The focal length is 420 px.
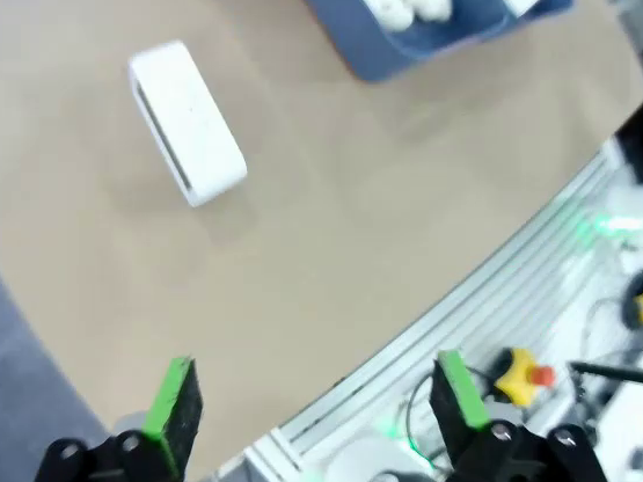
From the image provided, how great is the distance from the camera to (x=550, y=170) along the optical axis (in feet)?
1.816

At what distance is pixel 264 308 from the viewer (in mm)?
402

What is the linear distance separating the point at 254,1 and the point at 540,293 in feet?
2.294

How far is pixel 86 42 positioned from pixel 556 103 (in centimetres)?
64.8

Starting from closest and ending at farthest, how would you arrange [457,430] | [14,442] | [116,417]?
[457,430] → [116,417] → [14,442]

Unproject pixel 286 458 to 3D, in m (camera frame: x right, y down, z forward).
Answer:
(-0.050, 0.317, 0.557)

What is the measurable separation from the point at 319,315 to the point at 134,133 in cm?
25.6

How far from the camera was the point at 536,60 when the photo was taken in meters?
0.559

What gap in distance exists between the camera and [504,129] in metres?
0.522

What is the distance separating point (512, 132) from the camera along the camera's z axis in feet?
1.730

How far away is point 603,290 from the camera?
815mm

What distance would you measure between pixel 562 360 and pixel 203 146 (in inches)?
32.21

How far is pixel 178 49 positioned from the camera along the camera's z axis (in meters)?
0.313

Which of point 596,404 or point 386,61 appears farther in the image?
point 596,404

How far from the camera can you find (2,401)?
3.220ft

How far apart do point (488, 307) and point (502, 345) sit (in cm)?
8.4

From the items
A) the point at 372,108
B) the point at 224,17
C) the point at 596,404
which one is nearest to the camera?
the point at 224,17

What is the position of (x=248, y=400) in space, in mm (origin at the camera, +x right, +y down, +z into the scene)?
(-72, 158, 392)

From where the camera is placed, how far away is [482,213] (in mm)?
500

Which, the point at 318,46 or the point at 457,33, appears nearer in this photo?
the point at 318,46

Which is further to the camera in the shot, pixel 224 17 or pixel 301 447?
pixel 301 447

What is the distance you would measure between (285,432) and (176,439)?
50.4 cm

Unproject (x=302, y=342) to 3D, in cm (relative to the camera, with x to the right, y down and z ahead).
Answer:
(-1.9, 10.2, 41.4)
